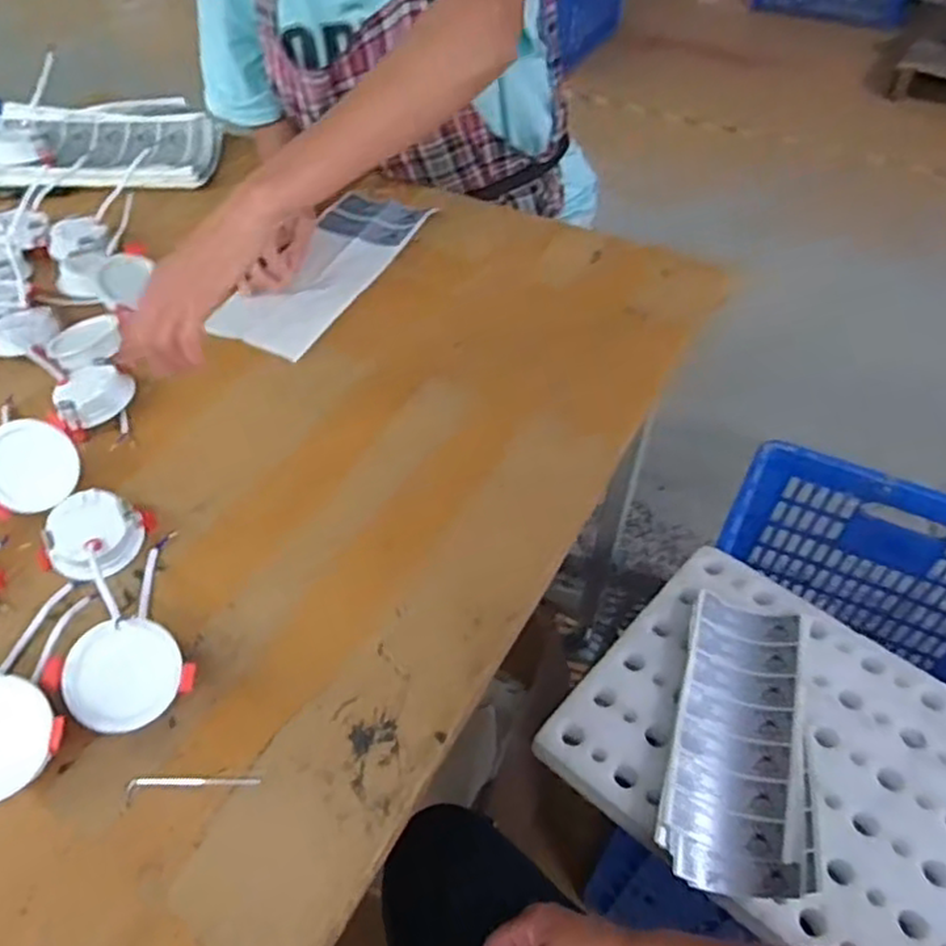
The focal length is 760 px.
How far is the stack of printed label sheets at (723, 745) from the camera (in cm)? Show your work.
Endpoints: (731, 603), (731, 898)
Real span: about 32.1 cm
Span in the image = 898 - 603 = 295 px
Distance = focal length * real span / span in the image = 760 * 32.1 / 295 = 82.7 cm
